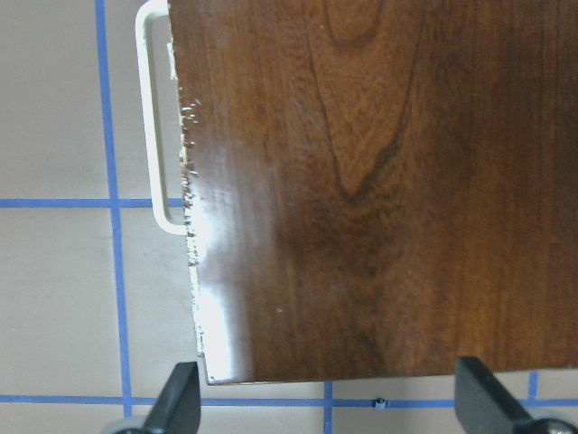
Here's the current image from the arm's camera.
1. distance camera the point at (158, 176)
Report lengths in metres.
Around 0.312m.
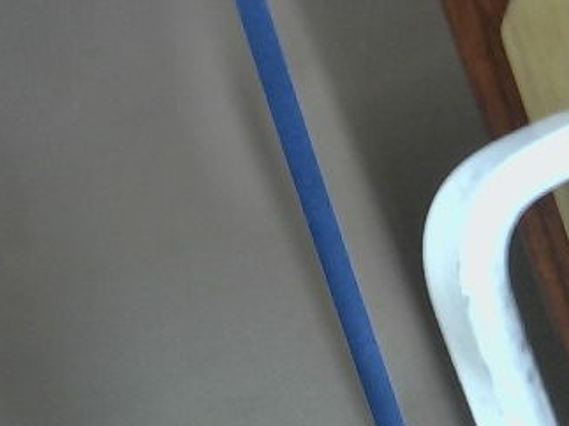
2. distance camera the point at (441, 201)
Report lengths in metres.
Around 0.119m.
